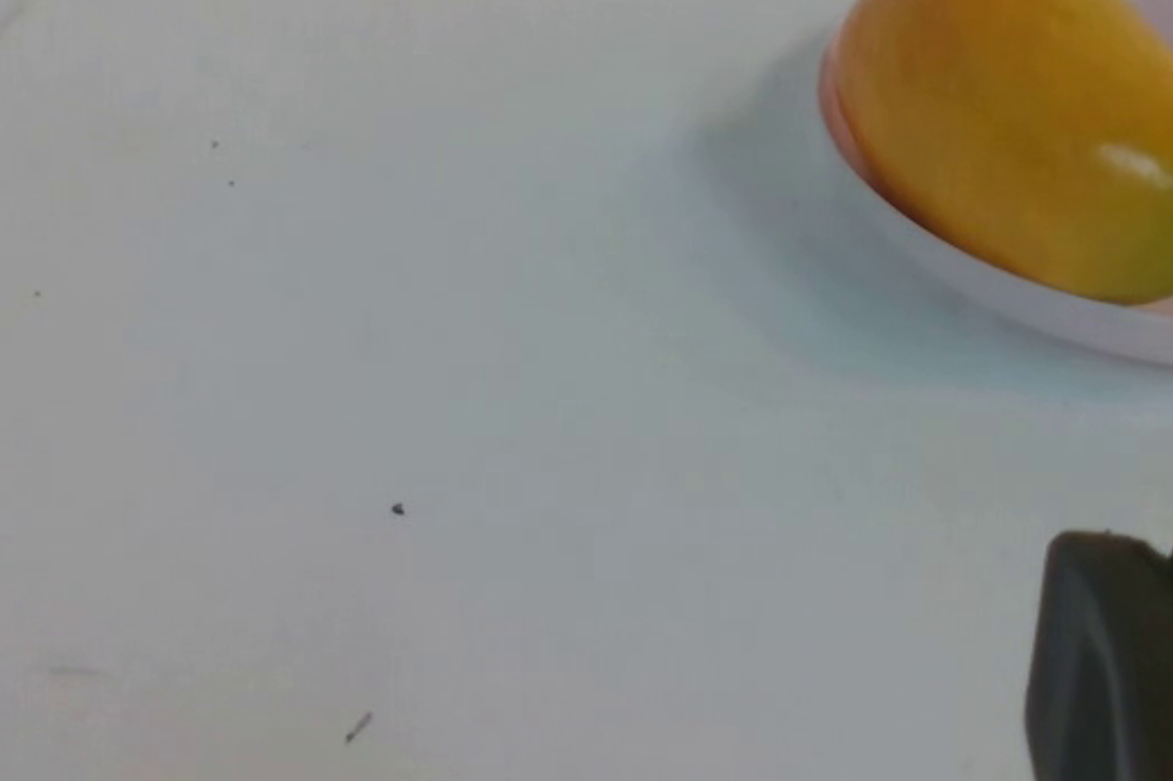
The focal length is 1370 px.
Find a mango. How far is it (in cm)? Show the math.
Position in the image: (1022, 112)
Endpoints: (944, 240), (1144, 20)
Apparent size = sqrt((1144 - 944)^2 + (240 - 20)^2) = 297 px
True size: about 6.2 cm
Distance = focal length * true size / apparent size = 1370 * 6.2 / 297 = 28.6 cm
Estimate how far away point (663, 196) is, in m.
0.36
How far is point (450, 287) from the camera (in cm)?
33.8
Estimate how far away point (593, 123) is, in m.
0.39
